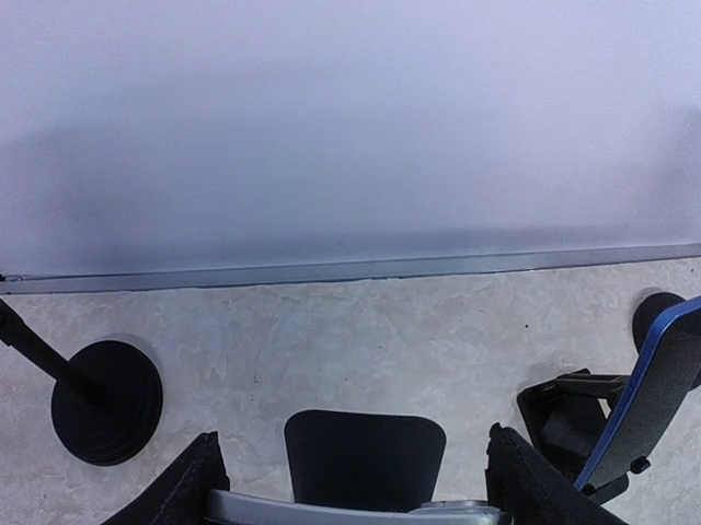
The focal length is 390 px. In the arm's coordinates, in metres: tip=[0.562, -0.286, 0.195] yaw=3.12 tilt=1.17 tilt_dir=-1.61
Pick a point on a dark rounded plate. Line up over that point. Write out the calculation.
Dark rounded plate: pixel (365, 457)
Going straight down, the gripper lands at: (351, 487)
Gap right in the picture ≈ 0.006 m
Gap up in the picture ≈ 0.011 m
Picture right, in the arm's axes = (cos(yaw), sin(yaw)) = (cos(3.12), sin(3.12)) = (-1.000, 0.022)
Picture up, in the arm's axes = (-sin(yaw), cos(yaw)) = (-0.022, -1.000)
Move = gap right * picture right + gap up * picture up = 0.006 * (-1.000, 0.022) + 0.011 * (-0.022, -1.000) = (-0.006, -0.011) m
New position = tip + move = (0.562, -0.286) + (-0.006, -0.011) = (0.556, -0.297) m
Distance to move = sqrt((-0.006)^2 + (-0.011)^2) = 0.013 m
Lined up before the move (within 0.02 m)? 0.013 < 0.02, so yes
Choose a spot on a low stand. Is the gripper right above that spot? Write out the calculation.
Low stand: pixel (646, 399)
Going straight down, the gripper lands at: (351, 487)
Gap right in the picture ≈ 0.155 m
Gap up in the picture ≈ 0.020 m
Picture right, in the arm's axes = (cos(yaw), sin(yaw)) = (cos(3.12), sin(3.12)) = (-1.000, 0.022)
Picture up, in the arm's axes = (-sin(yaw), cos(yaw)) = (-0.022, -1.000)
Move = gap right * picture right + gap up * picture up = 0.155 * (-1.000, 0.022) + 0.020 * (-0.022, -1.000) = (-0.155, -0.017) m
New position = tip + move = (0.562, -0.286) + (-0.155, -0.017) = (0.407, -0.303) m
Distance to move = sqrt((-0.155)^2 + (-0.017)^2) = 0.156 m
Lined up (within 0.02 m)? 0.156 >= 0.02, so no
